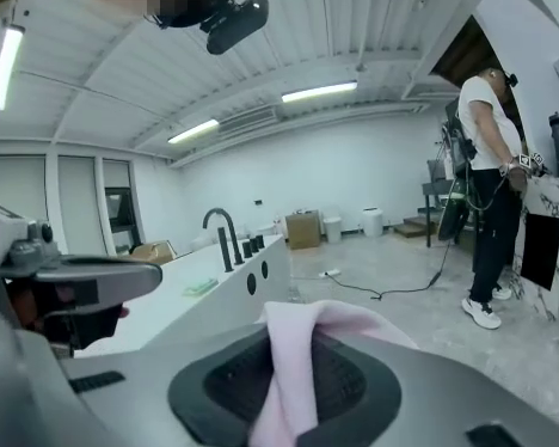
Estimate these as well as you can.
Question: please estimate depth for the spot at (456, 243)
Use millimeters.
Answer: ~1805 millimeters

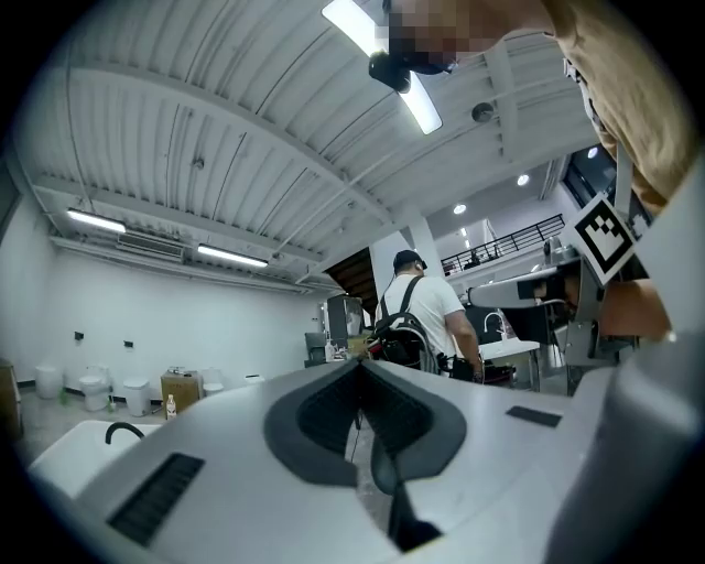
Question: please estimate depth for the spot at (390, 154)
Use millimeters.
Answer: ~1330 millimeters

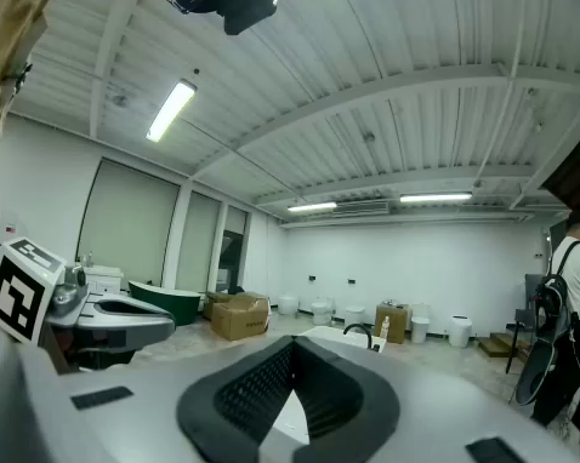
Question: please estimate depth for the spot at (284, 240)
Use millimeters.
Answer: ~5634 millimeters

